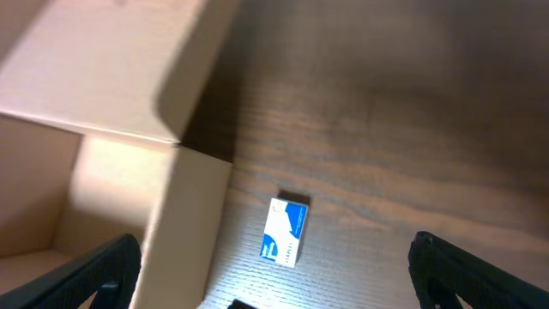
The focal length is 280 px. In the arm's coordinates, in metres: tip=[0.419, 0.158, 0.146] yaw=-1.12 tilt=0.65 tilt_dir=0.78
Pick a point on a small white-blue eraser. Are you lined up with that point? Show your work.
Small white-blue eraser: pixel (285, 224)
Going straight down, the gripper lands at: (314, 224)
Gap right in the image ≈ -0.023 m
Gap up in the image ≈ 0.000 m
Image right, in the arm's axes = (cos(yaw), sin(yaw)) = (cos(-1.12), sin(-1.12)) = (0.436, -0.900)
Image up, in the arm's axes = (-sin(yaw), cos(yaw)) = (0.900, 0.436)
Move = gap right * image right + gap up * image up = -0.023 * (0.436, -0.900) + 0.000 * (0.900, 0.436) = (-0.010, 0.021) m
New position = tip + move = (0.419, 0.158) + (-0.010, 0.021) = (0.409, 0.179) m
Length of the move = sqrt((-0.010)^2 + 0.021^2) = 0.023 m
Lined up (within 0.02 m)? 0.023 >= 0.02, so no
